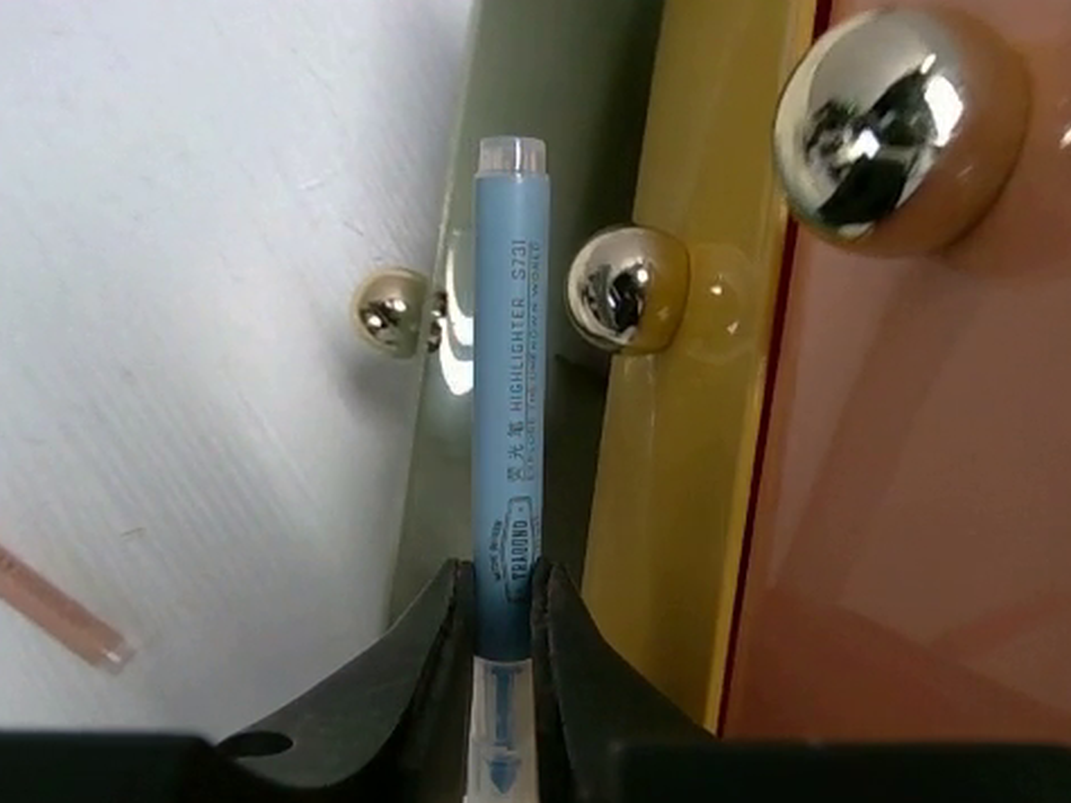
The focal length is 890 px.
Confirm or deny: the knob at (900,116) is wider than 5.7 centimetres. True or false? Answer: False.
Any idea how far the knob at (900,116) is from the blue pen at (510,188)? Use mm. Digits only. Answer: 66
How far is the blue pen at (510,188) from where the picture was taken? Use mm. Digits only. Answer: 131
